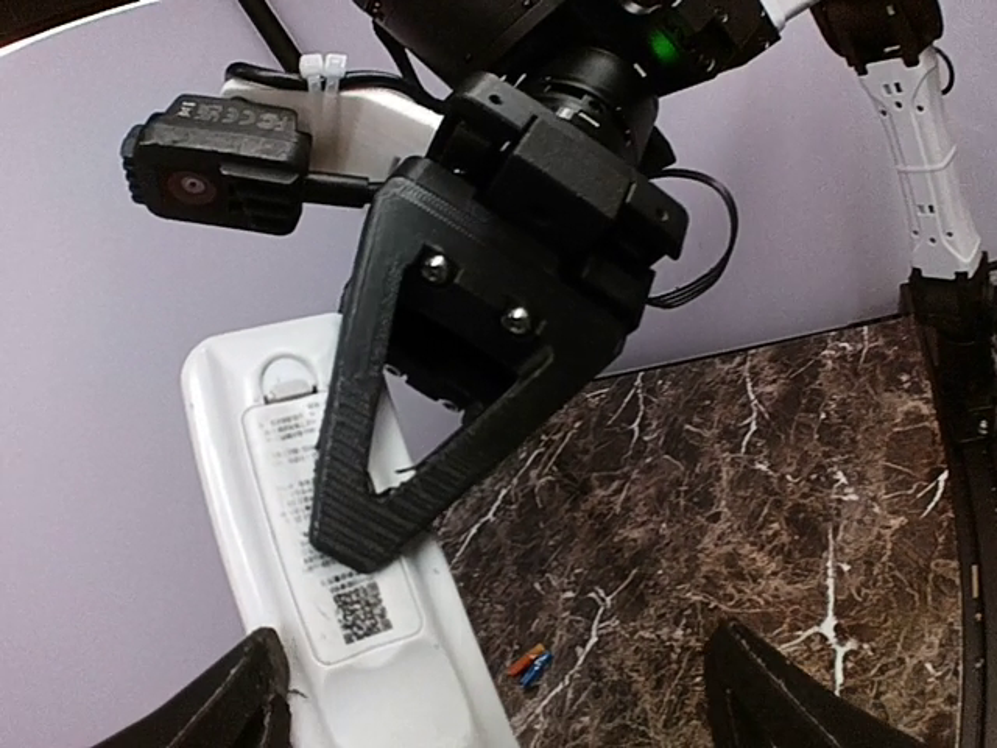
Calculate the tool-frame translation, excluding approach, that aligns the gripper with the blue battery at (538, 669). It needs 4.6 cm to the right and 34.9 cm down.
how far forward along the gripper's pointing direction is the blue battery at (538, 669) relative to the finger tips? 23.9 cm.
